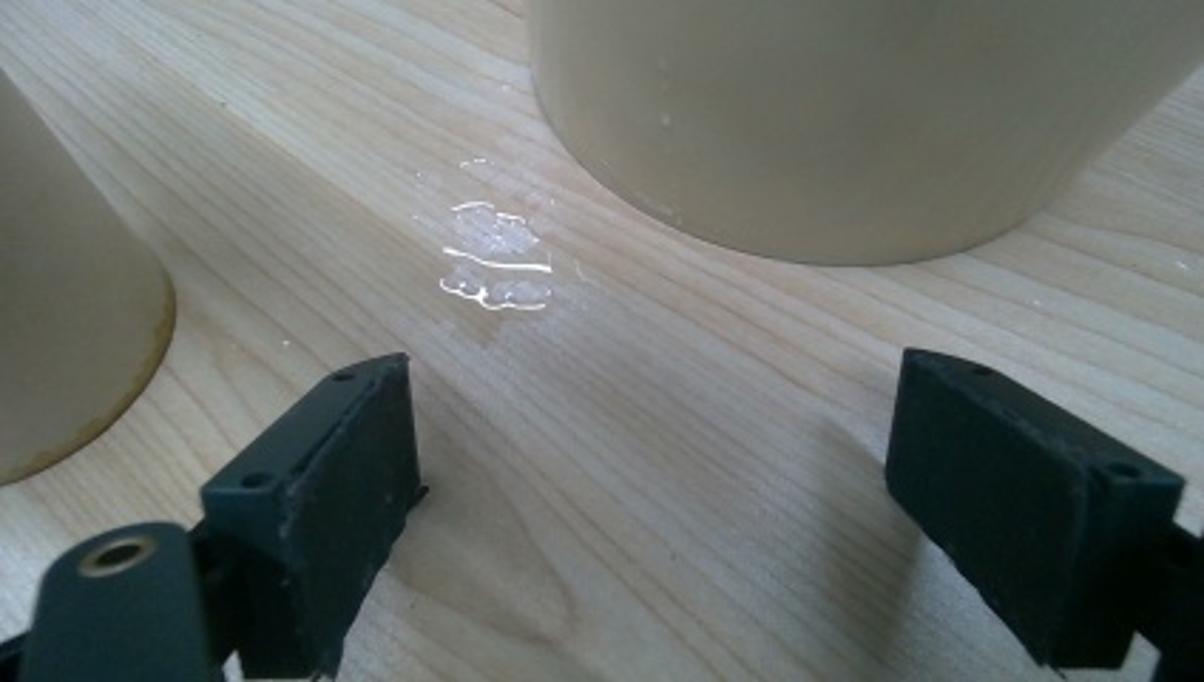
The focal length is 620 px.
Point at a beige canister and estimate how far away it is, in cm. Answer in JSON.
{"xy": [833, 132], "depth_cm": 9.4}
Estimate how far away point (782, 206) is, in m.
0.11
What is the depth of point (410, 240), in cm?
12.6
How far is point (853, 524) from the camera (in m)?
0.10
